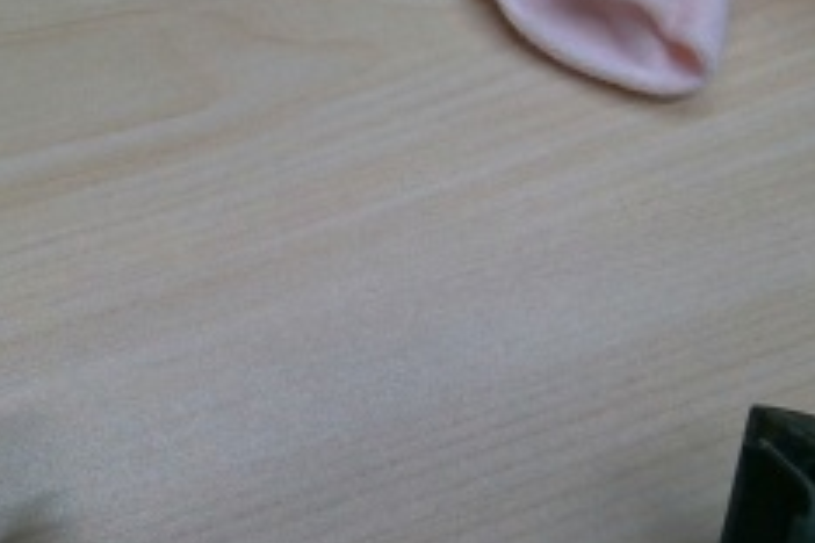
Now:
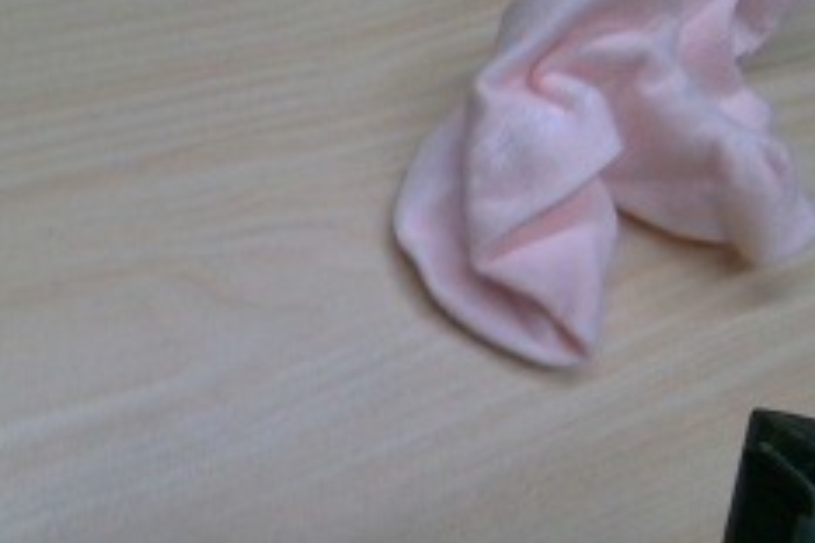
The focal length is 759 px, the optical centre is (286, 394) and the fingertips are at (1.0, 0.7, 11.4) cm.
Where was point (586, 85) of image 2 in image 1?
out of view
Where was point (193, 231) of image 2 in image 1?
out of view
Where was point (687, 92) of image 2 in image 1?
out of view
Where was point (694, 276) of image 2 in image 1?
out of view
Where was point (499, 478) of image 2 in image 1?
[595, 215]
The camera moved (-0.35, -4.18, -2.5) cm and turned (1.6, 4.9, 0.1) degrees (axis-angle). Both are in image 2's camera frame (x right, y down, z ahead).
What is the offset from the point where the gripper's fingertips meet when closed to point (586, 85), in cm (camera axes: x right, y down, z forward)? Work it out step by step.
Match in image 1: out of view, so can't triangulate
Depth ≈ 16.5 cm
Right of the camera = (x − centre x) × depth ÷ focal length = (586 − 286) × 16.5 ÷ 759 = 6.5 cm
Down from the camera = (y − centre y) × depth ÷ focal length = (85 − 394) × 16.5 ÷ 759 = -6.7 cm
Offset = (right, down, depth) − fingertips = (6.5, -6.7, 16.5) − (1.0, 0.7, 11.4) = (5.5, -7.4, 5.1) cm
Between the fingers? no
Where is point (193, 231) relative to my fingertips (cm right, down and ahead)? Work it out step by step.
Match in image 1: out of view, so can't triangulate
Depth ≈ 17.3 cm
Right of the camera = (x − centre x) × depth ÷ focal length = (193 − 286) × 17.3 ÷ 759 = -2.1 cm
Down from the camera = (y − centre y) × depth ÷ focal length = (231 − 394) × 17.3 ÷ 759 = -3.7 cm
Offset = (right, down, depth) − fingertips = (-2.1, -3.7, 17.3) − (1.0, 0.7, 11.4) = (-3.1, -4.4, 5.9) cm
Between the fingers? no
